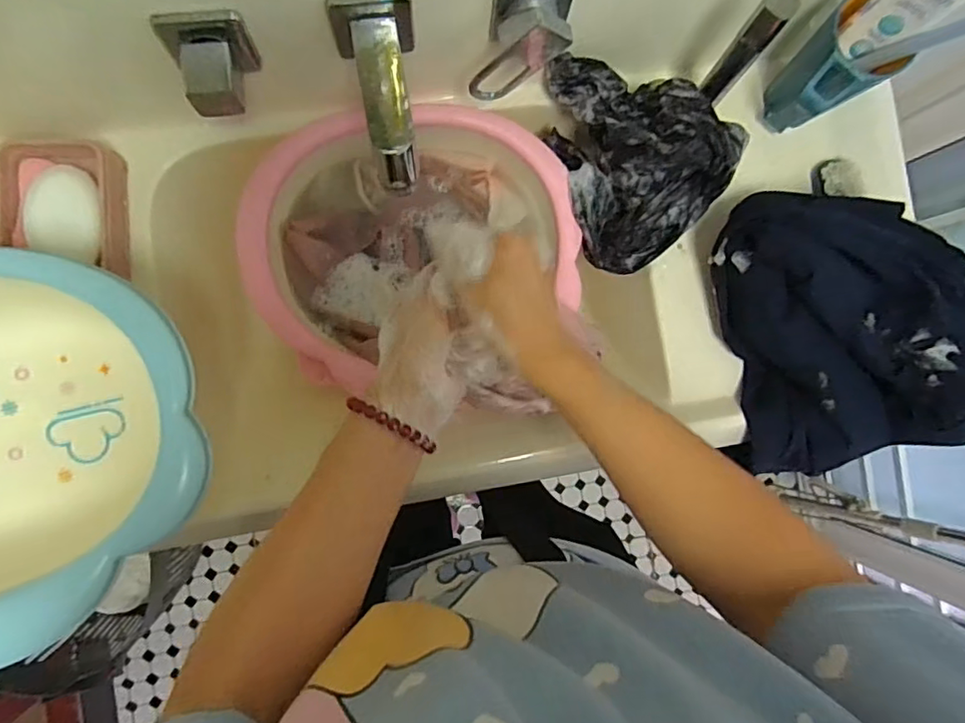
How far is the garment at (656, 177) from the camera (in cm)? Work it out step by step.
Endpoints: (606, 63), (608, 273)
True span ~ 18.6 cm
Span in pixels = sqrt((608 - 606)**2 + (273 - 63)**2) = 210 px
Focal length ~ 570 px
Depth = focal length * true span / span in pixels = 570 * 18.6 / 210 = 50.5 cm
